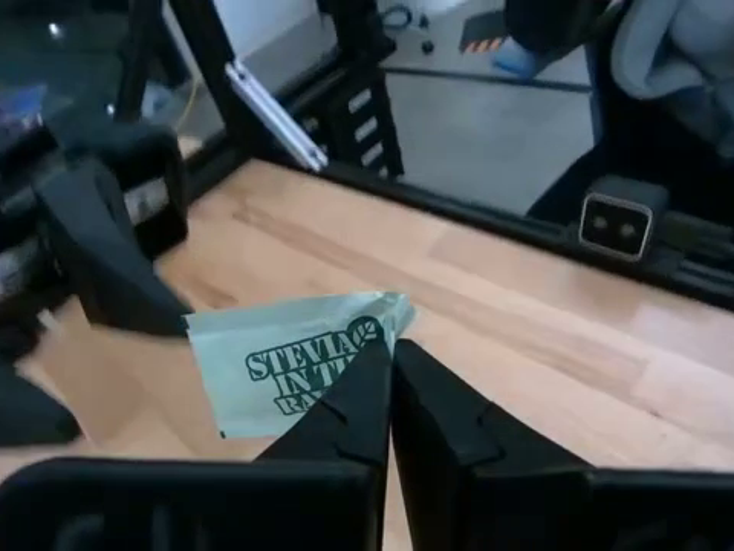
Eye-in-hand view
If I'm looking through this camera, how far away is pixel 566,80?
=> 83.9 inches
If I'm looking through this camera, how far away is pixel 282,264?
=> 17.9 inches
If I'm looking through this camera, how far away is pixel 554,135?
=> 74.6 inches
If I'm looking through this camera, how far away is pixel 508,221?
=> 16.6 inches
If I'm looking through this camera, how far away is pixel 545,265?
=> 15.2 inches
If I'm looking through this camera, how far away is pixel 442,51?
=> 104.2 inches
